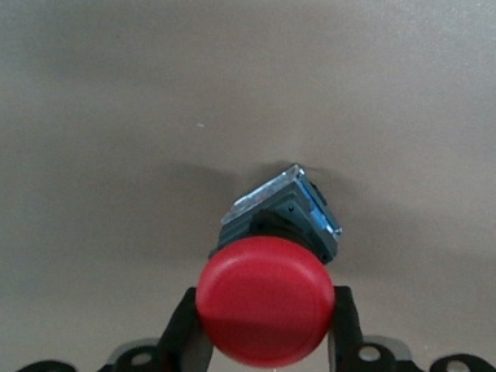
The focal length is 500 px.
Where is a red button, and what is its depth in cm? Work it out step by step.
Pixel: (263, 292)
Edge pixels: (199, 279), (330, 323)
Span in the image = sqrt((330 - 199)**2 + (323 - 279)**2) = 138 px
Physical span ~ 3.8 cm
Distance = focal length * physical span / span in the image = 500 * 3.8 / 138 = 13.8 cm
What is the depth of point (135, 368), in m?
0.112
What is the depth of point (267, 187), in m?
0.199
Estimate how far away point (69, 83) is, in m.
0.197
